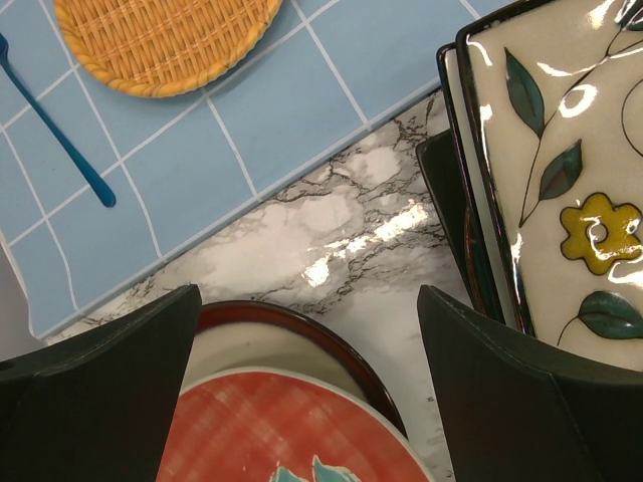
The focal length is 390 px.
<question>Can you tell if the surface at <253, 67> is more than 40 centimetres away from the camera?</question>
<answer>No</answer>
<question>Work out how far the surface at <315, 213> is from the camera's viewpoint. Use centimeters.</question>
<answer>25.3 centimetres</answer>
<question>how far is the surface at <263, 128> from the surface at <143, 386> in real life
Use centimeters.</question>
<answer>19.1 centimetres</answer>
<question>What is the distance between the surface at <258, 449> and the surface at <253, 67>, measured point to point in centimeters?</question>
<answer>24.3 centimetres</answer>
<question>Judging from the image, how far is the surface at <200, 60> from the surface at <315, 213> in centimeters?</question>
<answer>12.3 centimetres</answer>
